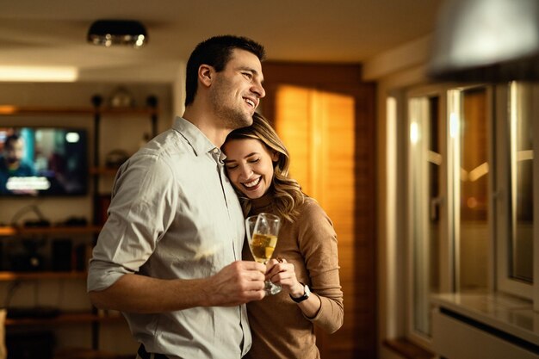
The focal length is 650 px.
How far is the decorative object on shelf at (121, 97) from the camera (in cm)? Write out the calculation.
Edges: (108, 101), (134, 101)
True size ≈ 24.3 cm
Size in pixels = 134 - 108 = 26 px
Distance from the camera = focal length * true size / size in pixels = 650 * 24.3 / 26 = 607.5 cm
